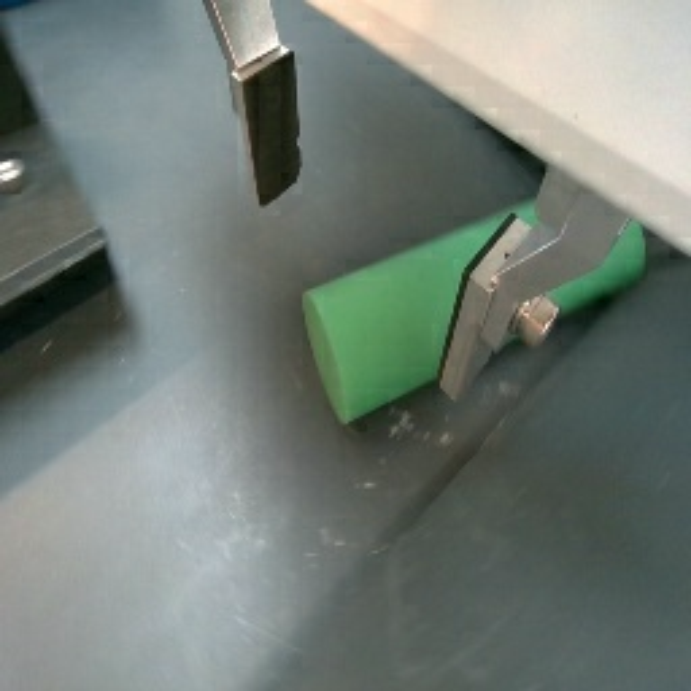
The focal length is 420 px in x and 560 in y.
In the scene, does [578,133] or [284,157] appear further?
[284,157]

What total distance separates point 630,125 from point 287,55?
0.118 metres

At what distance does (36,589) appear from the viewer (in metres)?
0.136

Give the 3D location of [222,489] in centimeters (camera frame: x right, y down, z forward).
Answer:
(-4.2, 4.0, 15.4)

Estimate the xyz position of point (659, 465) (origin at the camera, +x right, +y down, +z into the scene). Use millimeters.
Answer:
(97, 27, 125)

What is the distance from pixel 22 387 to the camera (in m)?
0.161

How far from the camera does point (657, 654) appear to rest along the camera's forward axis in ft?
0.304

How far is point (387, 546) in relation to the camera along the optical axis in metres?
0.152

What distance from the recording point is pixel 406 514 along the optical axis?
6.17 inches

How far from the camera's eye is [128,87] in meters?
0.232

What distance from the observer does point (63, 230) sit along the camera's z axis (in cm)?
18.2

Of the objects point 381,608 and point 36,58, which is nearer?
point 381,608

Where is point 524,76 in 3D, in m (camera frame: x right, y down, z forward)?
(0.030, -0.032, 0.066)

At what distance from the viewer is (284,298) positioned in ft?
0.618

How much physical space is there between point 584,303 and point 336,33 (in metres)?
0.194

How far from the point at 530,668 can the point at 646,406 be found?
0.278 ft

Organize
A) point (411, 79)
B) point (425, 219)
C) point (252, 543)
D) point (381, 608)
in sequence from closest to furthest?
point (381, 608)
point (252, 543)
point (425, 219)
point (411, 79)

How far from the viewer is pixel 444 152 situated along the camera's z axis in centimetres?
23.6

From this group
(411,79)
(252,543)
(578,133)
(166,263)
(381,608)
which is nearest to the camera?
(578,133)

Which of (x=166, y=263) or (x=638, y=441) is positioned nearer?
(x=638, y=441)

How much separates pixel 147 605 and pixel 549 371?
17.4 cm

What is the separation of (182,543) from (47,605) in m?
0.043

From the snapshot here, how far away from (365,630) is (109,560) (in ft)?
0.288
